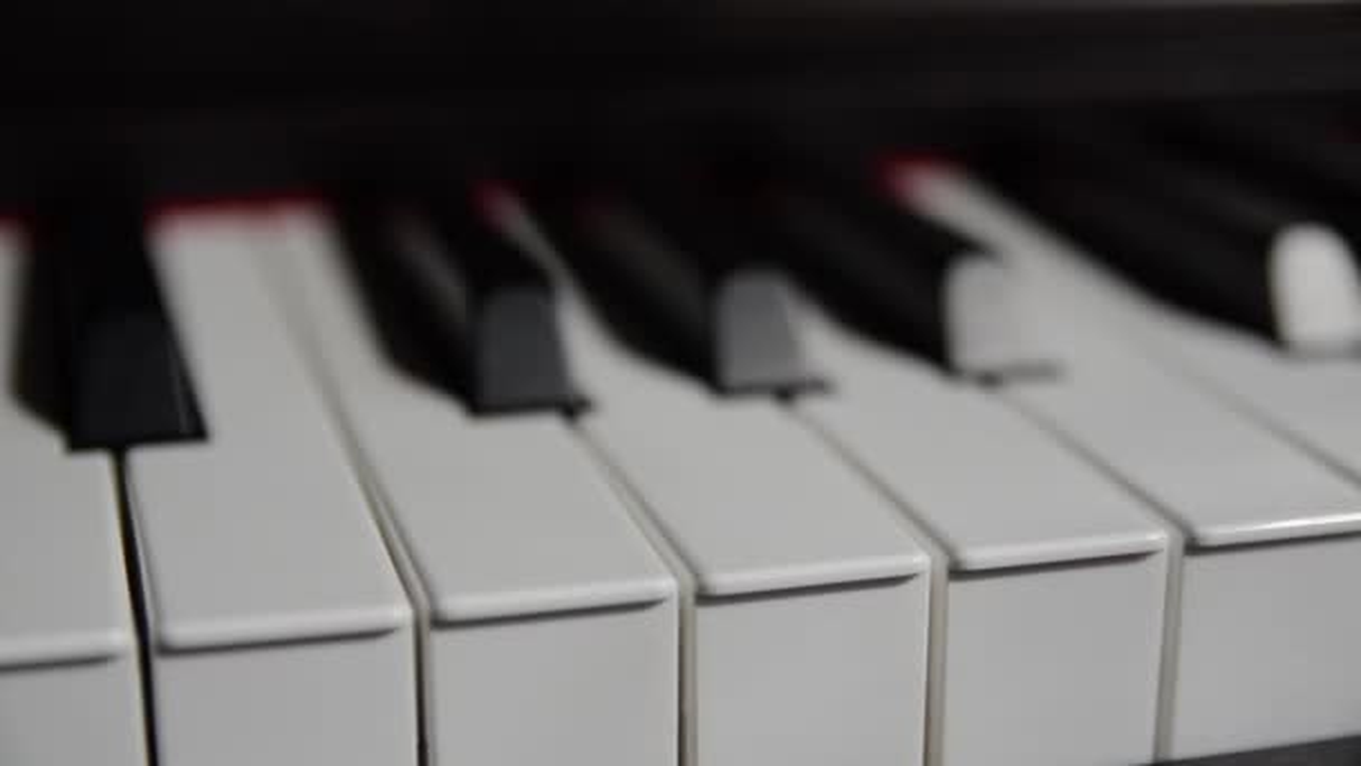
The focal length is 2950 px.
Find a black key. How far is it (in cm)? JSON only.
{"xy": [905, 276], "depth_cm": 37.8}
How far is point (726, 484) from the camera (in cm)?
32.8
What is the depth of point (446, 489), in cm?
32.5
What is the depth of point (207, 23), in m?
0.374
